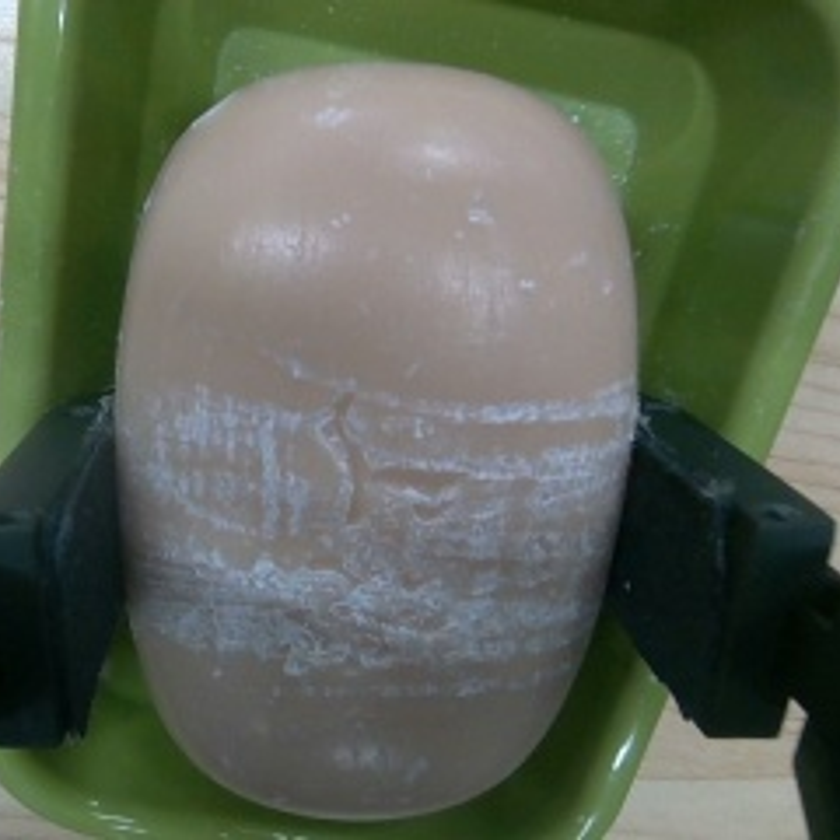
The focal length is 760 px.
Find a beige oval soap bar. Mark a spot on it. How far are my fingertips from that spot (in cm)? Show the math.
Where the fingertips would meet: pixel (373, 463), depth ≈ 11.2 cm
Beige oval soap bar: pixel (379, 421), depth ≈ 7.1 cm
Ahead = object depth − fingertip depth = 7.1 − 11.2 = -4.1 cm
Right of the fingertips ≈ -0.3 cm
Down from the fingertips ≈ -0.6 cm
Distance = √(ahead² + right² + down²) = √((-4.1)² + (-0.3)² + (-0.6)²) = 4.2 cm
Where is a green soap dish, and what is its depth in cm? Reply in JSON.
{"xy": [782, 225], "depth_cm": 8.7}
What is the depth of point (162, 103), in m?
0.103
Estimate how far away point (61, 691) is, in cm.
7.1
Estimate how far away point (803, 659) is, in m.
0.071
